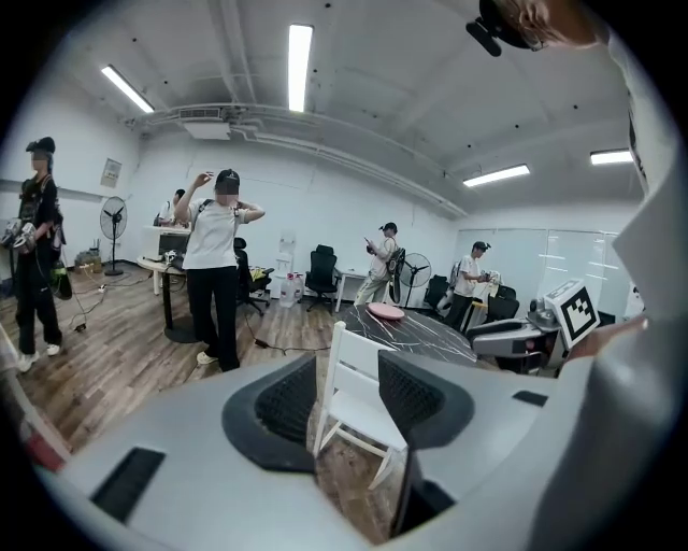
Prompt: How far is the chair near (354, 405) from the table near (414, 331)?
Response: The distance of the chair near (354, 405) from the table near (414, 331) is about 1.6 ft.

Prompt: i need the depth for the table near (414, 331)
Response: From the lens, the table near (414, 331) is about 2.8 ft away.

Prompt: If I'm looking through this camera, how far away is the chair near (354, 405)?
Response: From the lens, the chair near (354, 405) is about 1.9 ft away.

